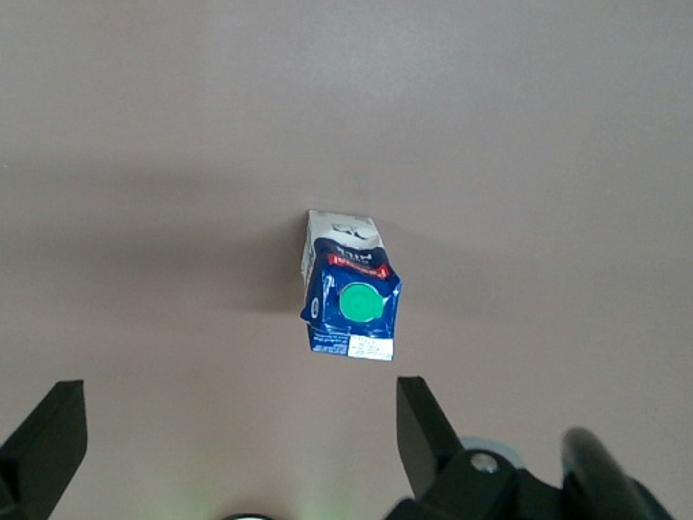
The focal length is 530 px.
- fingers to the milk seen at x=349, y=300 forward along the approach axis: 26.4 cm
- the milk seen at x=349, y=300 left-right relation to gripper: right
